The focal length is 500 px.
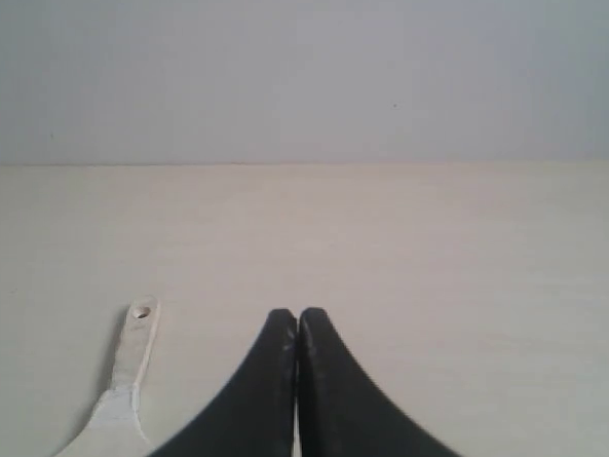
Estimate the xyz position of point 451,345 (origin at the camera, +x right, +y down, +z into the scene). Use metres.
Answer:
(0.112, 0.089, 0.396)

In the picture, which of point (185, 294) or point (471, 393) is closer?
point (471, 393)

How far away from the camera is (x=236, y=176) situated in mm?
661

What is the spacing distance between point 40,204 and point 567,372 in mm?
561

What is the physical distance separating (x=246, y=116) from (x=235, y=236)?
0.190 m

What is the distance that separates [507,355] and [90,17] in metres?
0.564

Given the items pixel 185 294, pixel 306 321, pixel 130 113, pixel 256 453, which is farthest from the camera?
pixel 130 113

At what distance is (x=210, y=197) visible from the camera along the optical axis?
0.610 m

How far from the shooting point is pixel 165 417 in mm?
341

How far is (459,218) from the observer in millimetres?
562

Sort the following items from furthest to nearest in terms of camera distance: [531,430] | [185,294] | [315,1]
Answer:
[315,1]
[185,294]
[531,430]

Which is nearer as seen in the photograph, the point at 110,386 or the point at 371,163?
the point at 110,386

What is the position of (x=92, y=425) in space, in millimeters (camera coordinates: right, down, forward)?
(-138, 128, 336)

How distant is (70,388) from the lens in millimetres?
362

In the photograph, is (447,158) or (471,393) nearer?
(471,393)

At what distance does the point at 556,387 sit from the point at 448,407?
0.080 metres

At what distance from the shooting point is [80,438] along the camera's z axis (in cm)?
32.8

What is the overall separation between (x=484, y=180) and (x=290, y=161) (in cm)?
25.0

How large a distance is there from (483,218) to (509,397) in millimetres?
249

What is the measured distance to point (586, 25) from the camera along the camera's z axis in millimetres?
581

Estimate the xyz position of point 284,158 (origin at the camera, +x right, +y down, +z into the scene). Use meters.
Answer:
(-0.026, -0.094, 0.676)

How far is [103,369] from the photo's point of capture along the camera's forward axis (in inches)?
14.85

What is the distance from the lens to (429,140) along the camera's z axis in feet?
2.161
